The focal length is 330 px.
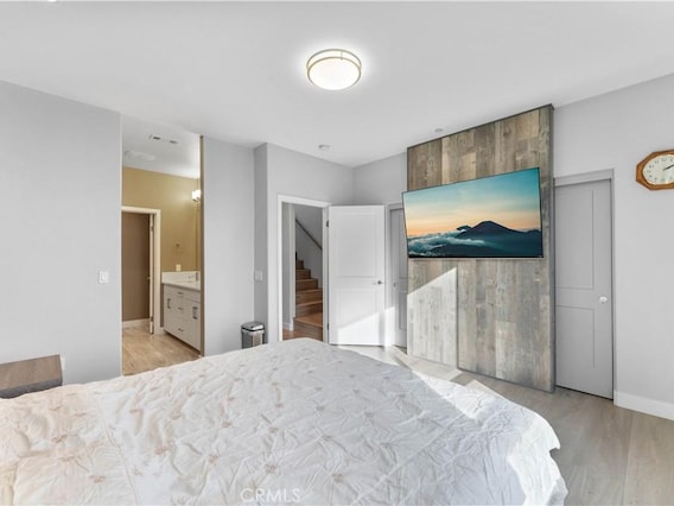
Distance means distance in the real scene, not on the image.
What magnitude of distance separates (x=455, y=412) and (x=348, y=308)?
313cm

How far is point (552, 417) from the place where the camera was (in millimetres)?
2556

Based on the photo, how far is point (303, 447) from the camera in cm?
113

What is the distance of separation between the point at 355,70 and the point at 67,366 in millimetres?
3259

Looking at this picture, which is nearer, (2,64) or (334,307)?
(2,64)

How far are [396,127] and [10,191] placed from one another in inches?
134

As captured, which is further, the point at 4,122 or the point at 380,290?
the point at 380,290

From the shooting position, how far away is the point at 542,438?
137 cm

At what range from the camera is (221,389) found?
162 cm

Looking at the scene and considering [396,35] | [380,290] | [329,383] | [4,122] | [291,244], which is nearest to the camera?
[329,383]

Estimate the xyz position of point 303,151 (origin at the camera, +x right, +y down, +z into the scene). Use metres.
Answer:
(-0.43, -1.29, 4.19)

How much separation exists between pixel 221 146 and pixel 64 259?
1.92m

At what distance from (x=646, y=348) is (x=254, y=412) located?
3.01 m

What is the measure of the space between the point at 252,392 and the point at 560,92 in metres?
3.24

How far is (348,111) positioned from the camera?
3.06 m

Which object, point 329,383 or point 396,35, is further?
point 396,35

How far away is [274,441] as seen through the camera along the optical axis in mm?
1174

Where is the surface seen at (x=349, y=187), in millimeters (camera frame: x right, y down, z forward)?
(186, -991, 4951)

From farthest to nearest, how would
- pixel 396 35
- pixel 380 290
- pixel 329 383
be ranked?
pixel 380 290
pixel 396 35
pixel 329 383

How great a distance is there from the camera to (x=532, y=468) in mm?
1197

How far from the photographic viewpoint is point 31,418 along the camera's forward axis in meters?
1.30

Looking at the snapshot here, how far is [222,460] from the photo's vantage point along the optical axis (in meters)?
1.06

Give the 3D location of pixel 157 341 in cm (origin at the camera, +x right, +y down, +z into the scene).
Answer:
(-261, 128, 474)
